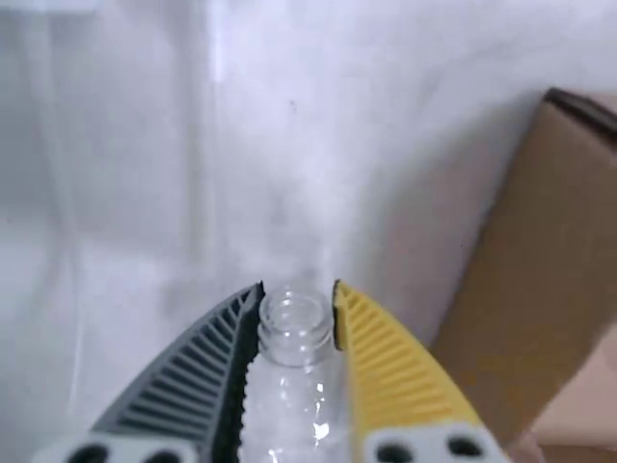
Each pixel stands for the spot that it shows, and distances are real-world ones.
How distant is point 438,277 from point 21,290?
0.416 ft

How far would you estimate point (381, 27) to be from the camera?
97mm

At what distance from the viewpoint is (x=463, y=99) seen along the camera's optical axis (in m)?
0.11

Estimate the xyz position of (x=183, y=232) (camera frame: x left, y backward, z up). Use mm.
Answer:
(35, -123, 0)

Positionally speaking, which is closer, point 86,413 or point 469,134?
point 469,134

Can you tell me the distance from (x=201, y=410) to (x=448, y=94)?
0.294 feet

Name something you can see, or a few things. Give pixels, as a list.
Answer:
- clear bottle (294, 338)

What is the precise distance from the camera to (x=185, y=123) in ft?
0.35

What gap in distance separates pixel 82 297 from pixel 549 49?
144 mm

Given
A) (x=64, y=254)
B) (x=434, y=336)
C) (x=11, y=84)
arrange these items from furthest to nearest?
(x=434, y=336) > (x=64, y=254) > (x=11, y=84)

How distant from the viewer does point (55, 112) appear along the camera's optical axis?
10.3cm

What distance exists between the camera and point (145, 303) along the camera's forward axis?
0.14 m

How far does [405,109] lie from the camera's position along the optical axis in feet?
0.35

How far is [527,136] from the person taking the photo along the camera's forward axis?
11.1 centimetres

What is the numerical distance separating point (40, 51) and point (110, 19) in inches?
0.71

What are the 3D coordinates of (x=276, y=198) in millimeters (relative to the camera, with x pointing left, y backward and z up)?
(9, -118, 9)

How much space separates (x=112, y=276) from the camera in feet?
0.43

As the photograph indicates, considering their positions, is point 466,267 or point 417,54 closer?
point 417,54
